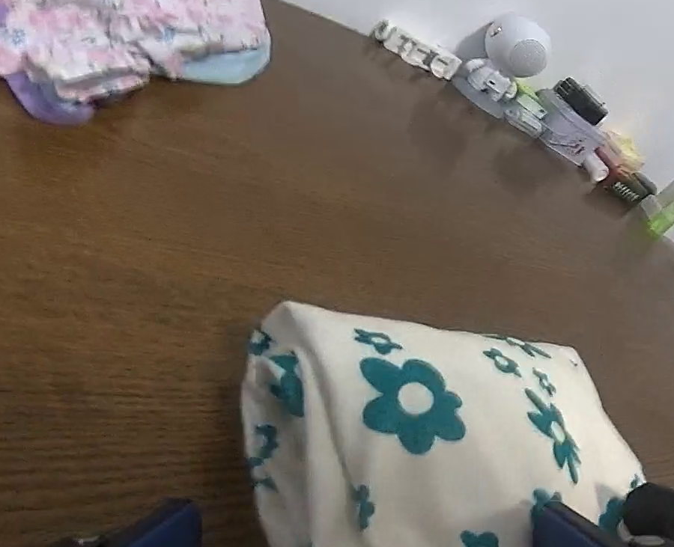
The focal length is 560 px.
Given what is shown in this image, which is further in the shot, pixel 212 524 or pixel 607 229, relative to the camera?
pixel 607 229

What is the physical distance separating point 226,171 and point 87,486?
0.605ft

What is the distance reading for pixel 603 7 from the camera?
650 millimetres

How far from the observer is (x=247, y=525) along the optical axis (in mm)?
162

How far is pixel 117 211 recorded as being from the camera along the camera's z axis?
22.8cm

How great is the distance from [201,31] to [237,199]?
13.1 centimetres

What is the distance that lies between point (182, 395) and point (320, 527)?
7.6 centimetres

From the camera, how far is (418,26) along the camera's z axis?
25.63 inches

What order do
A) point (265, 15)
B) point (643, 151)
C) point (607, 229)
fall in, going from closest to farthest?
point (265, 15), point (607, 229), point (643, 151)

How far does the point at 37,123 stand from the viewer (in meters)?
0.240

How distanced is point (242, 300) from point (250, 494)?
8.5 centimetres

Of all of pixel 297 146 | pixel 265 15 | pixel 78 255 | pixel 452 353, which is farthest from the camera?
pixel 265 15

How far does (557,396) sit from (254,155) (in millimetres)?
210

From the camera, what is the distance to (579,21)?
66.6 cm

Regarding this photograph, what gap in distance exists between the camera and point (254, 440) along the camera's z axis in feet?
0.565

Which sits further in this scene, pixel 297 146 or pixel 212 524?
pixel 297 146

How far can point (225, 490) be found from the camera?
16.6cm

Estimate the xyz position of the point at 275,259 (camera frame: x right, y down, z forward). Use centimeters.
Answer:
(-2.8, -0.7, 26.0)

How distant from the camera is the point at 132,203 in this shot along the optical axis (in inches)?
9.28

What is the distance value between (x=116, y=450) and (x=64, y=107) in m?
0.172

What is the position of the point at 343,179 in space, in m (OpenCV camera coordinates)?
(0.004, -0.059, 0.346)

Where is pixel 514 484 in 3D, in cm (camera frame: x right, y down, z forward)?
(5.1, 6.0, 14.7)

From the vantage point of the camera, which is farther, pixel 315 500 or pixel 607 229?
pixel 607 229
